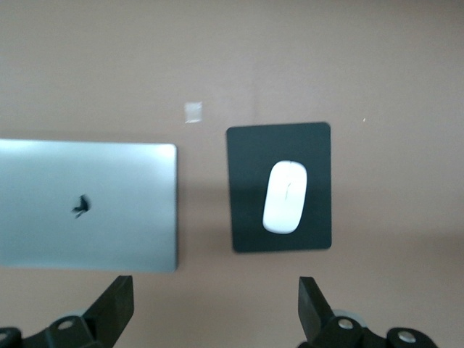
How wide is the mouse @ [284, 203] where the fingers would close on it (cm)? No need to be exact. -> The mouse @ [284, 203]: about 6 centimetres.
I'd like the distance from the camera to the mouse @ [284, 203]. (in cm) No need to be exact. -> About 45 centimetres from the camera.
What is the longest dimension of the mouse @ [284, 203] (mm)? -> 120 millimetres.
